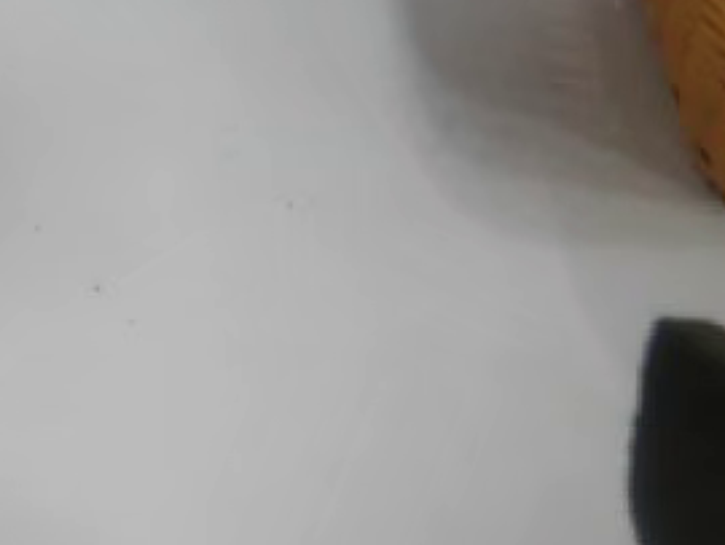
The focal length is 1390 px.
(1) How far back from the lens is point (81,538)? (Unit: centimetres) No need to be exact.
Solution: About 38 cm.
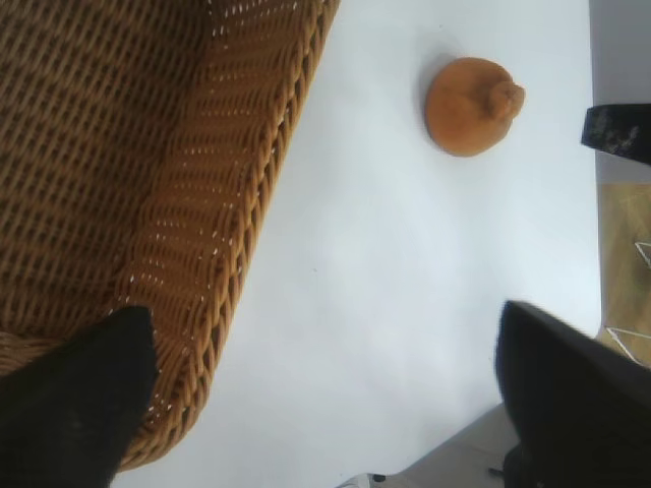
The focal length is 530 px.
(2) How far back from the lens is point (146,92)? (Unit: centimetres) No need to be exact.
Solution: About 30 cm.
